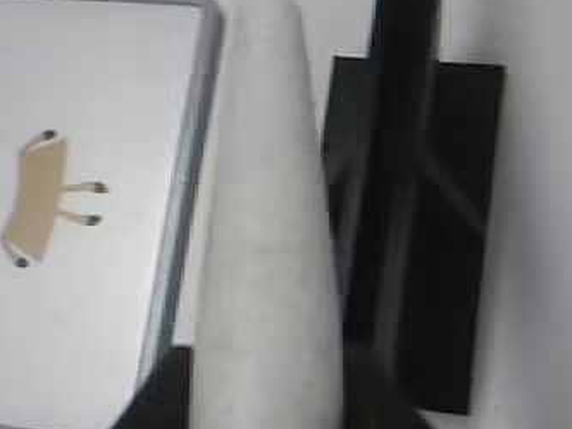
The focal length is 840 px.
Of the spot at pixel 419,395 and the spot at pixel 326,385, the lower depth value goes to the spot at pixel 326,385.
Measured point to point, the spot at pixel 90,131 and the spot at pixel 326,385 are 32.8 cm apart.
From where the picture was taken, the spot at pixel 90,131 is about 40.6 cm away.
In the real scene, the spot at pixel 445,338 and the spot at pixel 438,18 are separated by 14.0 cm, point to point.
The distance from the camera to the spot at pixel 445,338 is 35.8 cm.
